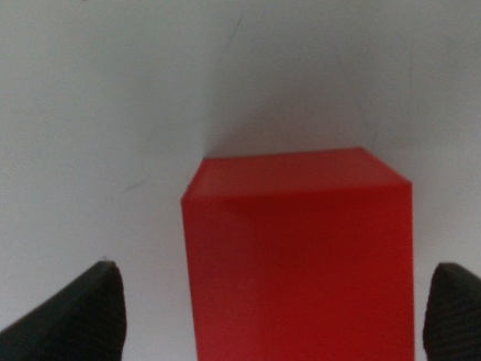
Q: Tell me the sideways distance I'd have to cover to line up with the red cube at column 297, row 254.
A: 0.5 cm right.
Q: wrist camera vertical offset from the tool axis to the red cube at column 297, row 254
A: 1.4 cm up.
